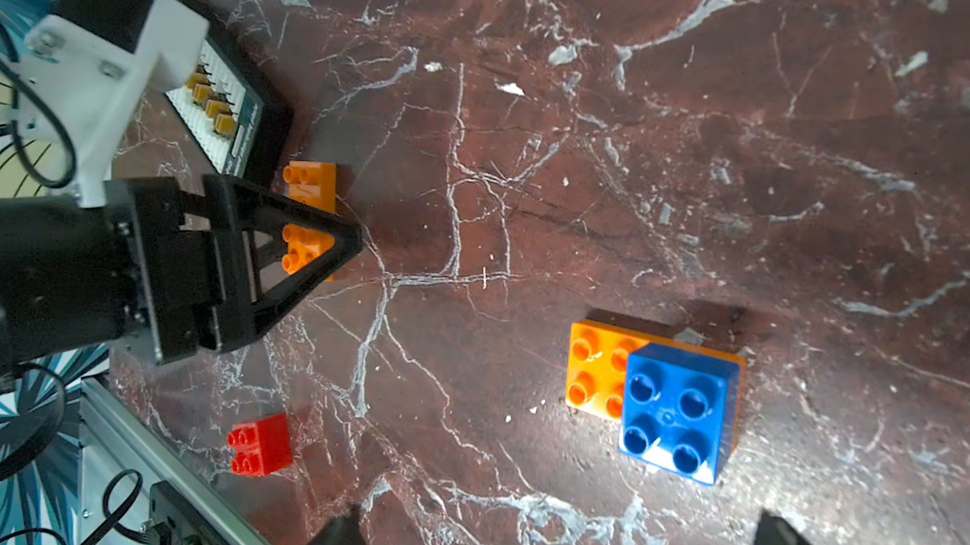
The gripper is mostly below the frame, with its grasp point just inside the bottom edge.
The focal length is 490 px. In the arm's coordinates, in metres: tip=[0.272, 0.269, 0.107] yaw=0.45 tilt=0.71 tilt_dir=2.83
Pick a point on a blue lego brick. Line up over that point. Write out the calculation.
Blue lego brick: pixel (679, 385)
Where the gripper would land: (669, 437)
Offset right in the picture ≈ 0.003 m
Offset up in the picture ≈ 0.015 m
Picture right, in the arm's axes = (cos(yaw), sin(yaw)) = (cos(0.45), sin(0.45)) = (0.900, 0.435)
Picture up, in the arm's axes = (-sin(yaw), cos(yaw)) = (-0.435, 0.900)
Move = offset right × picture right + offset up × picture up = 0.003 × (0.900, 0.435) + 0.015 × (-0.435, 0.900) = (-0.004, 0.015) m
Target = tip + move = (0.272, 0.269) + (-0.004, 0.015) = (0.268, 0.284) m
Distance to move = √((-0.004)² + 0.015²) = 0.016 m
Lined up before moving (within 0.02 m)? 0.016 < 0.02, so yes
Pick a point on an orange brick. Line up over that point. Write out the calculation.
Orange brick: pixel (601, 345)
Where the gripper would land: (669, 437)
Offset right in the picture ≈ -0.033 m
Offset up in the picture ≈ 0.021 m
Picture right, in the arm's axes = (cos(yaw), sin(yaw)) = (cos(0.45), sin(0.45)) = (0.900, 0.435)
Picture up, in the arm's axes = (-sin(yaw), cos(yaw)) = (-0.435, 0.900)
Move = offset right × picture right + offset up × picture up = -0.033 × (0.900, 0.435) + 0.021 × (-0.435, 0.900) = (-0.039, 0.005) m
Target = tip + move = (0.272, 0.269) + (-0.039, 0.005) = (0.233, 0.274) m
Distance to move = √((-0.039)² + 0.005²) = 0.039 m
Lined up before moving (within 0.02 m)? 0.039 ≥ 0.02, so no
